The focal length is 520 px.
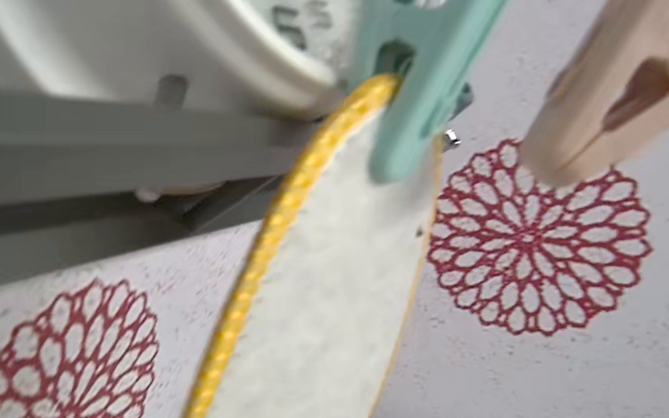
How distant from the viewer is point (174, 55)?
0.337ft

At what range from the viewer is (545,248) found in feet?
2.160

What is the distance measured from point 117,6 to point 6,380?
186mm

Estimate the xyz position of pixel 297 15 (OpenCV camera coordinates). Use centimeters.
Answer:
(-1.1, -4.5, 13.7)

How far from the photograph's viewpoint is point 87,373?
9.97 inches

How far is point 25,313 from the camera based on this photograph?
0.206 m

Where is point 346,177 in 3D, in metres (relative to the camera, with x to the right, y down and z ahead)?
(0.001, -0.005, 0.106)

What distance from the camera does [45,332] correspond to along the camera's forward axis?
0.219 metres

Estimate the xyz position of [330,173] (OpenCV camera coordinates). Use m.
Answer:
(-0.002, -0.006, 0.105)

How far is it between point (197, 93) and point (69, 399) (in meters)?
0.209

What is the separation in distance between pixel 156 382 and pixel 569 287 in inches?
19.68

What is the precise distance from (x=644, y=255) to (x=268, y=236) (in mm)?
620

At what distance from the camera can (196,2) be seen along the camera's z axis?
96mm

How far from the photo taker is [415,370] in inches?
28.34

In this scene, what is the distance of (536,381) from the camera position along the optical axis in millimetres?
671

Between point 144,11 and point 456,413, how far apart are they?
2.283ft

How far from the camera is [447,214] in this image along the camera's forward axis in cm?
69.3
